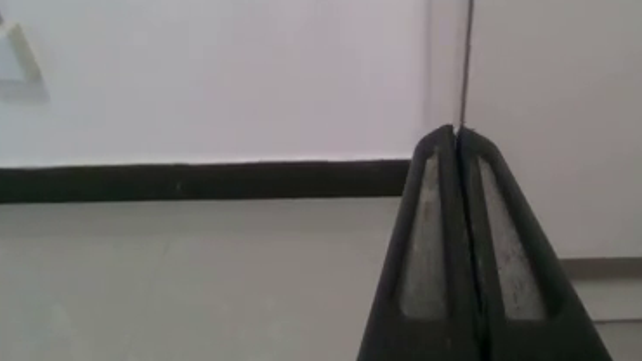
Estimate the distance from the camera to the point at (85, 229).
75.2 cm.
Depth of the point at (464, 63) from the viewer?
Its depth is about 38.7 cm.
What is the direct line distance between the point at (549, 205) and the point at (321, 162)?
Around 32.6 cm, point to point.
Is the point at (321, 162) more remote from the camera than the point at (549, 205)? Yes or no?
yes
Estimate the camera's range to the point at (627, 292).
Somewhere near 59.4 cm.
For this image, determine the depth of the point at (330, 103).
It's 67.9 cm away.
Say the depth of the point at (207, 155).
Maybe 73.4 cm.
